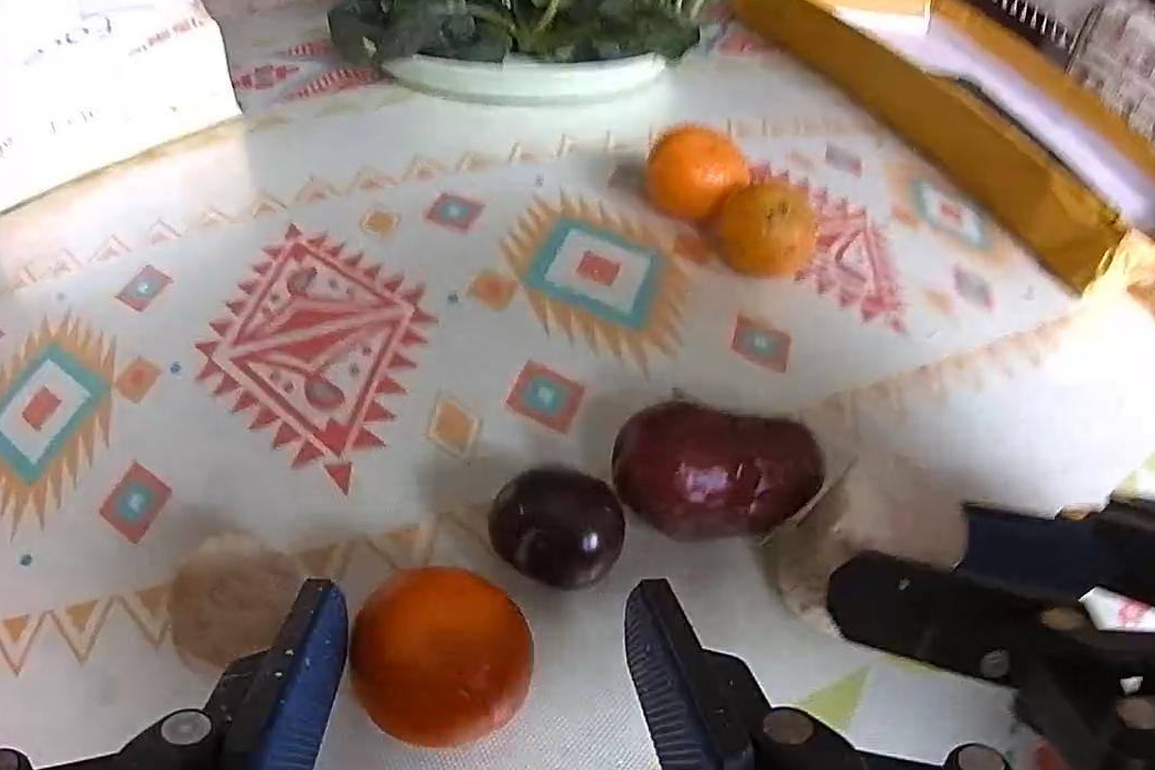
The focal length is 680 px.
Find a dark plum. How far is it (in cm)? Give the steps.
Pixel: (557, 527)
Endpoints: (494, 499), (621, 553)
Span in pixels = √((621 − 494)² + (553 − 499)²) = 138 px
Real span ≈ 2.8 cm
Depth = focal length × real span / span in pixels = 680 × 2.8 / 138 = 13.8 cm
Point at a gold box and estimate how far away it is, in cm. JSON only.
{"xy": [976, 117], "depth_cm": 23.4}
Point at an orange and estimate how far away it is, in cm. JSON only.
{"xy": [441, 654], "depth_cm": 11.1}
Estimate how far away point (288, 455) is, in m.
0.17
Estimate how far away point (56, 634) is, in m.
0.14
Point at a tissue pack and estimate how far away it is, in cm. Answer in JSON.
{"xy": [83, 84], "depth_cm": 22.7}
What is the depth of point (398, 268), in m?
0.21
